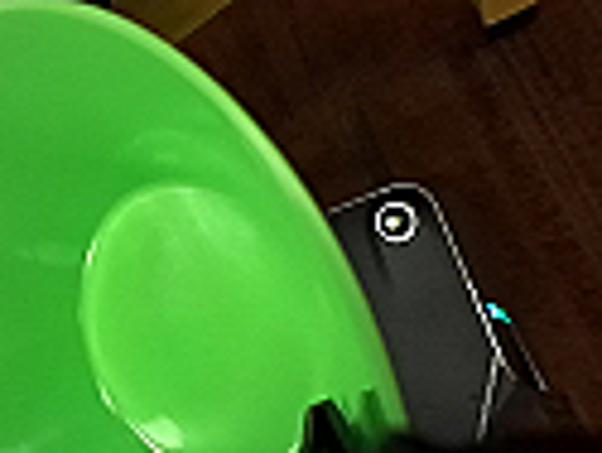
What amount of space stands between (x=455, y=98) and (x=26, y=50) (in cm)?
82.9

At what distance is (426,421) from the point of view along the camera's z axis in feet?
1.77

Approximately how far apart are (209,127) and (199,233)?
5.3 centimetres

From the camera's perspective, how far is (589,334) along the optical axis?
0.75m

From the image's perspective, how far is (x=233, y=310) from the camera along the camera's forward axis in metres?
0.17

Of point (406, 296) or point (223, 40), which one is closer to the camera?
point (406, 296)

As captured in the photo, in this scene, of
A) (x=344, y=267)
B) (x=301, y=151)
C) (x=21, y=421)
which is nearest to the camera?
(x=344, y=267)

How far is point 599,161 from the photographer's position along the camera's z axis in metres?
0.75

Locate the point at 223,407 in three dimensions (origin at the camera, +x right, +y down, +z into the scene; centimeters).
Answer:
(-3.0, 7.0, 16.7)

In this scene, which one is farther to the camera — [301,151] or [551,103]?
[301,151]

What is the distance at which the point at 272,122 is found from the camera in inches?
40.55

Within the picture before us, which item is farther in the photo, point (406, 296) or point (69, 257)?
point (406, 296)

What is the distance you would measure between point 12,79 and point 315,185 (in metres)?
0.84

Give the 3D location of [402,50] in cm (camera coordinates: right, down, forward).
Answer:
(20.2, -35.6, 89.2)

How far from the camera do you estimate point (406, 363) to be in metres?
0.56

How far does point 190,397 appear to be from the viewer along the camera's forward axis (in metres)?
0.17

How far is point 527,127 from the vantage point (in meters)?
0.79

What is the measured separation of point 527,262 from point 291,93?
60.1cm

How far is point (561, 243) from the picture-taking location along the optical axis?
2.530 feet

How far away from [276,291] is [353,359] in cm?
4.7

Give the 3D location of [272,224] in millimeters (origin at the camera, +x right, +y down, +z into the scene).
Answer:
(-10, -1, 148)

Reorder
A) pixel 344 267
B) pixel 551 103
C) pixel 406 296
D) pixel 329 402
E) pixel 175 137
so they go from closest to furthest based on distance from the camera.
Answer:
pixel 344 267 < pixel 329 402 < pixel 175 137 < pixel 406 296 < pixel 551 103

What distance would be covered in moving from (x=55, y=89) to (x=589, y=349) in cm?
86.4
